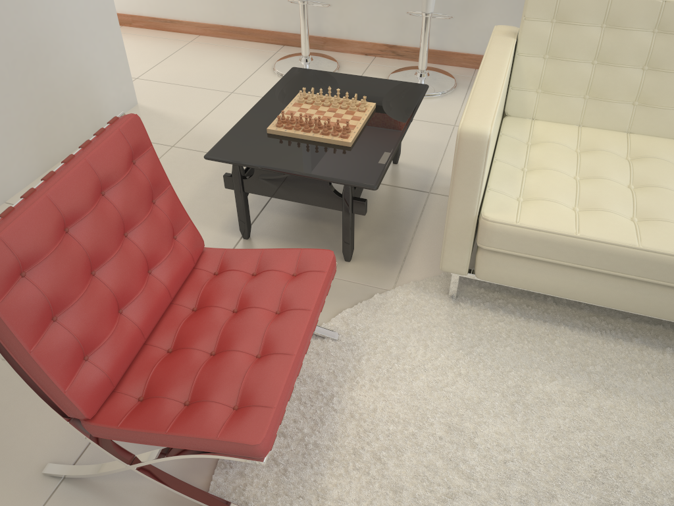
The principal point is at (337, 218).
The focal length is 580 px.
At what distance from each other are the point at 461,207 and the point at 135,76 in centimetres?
277

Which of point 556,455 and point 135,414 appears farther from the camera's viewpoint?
point 556,455

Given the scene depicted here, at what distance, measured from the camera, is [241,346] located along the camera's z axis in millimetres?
1553

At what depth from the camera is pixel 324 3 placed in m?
3.70

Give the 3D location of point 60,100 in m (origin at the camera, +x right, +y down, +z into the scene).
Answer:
(-1.40, -0.60, 2.94)

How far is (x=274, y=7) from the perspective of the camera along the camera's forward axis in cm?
415

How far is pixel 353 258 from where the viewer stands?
2397mm

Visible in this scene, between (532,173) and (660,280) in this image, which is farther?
(532,173)

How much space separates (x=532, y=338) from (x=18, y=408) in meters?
1.71

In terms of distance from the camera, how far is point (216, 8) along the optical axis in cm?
431

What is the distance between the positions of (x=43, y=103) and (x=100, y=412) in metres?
1.93

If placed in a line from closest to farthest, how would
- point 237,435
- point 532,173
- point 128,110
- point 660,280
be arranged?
1. point 237,435
2. point 660,280
3. point 532,173
4. point 128,110

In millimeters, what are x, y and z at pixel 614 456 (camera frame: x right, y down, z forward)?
(804, 688, 1689)

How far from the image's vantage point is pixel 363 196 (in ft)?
9.03

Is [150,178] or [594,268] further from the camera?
[594,268]

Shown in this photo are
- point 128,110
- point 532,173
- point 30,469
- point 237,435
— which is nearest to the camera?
point 237,435

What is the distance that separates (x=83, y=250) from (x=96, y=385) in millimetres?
335

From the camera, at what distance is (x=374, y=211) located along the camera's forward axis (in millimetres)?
2652

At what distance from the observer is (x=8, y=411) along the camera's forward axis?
1833 mm

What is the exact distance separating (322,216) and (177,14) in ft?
8.69

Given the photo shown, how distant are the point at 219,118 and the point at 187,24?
4.80 feet

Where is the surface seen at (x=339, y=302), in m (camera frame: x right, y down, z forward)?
(0.01, 0.32, 2.20)

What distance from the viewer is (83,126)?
3.14 metres
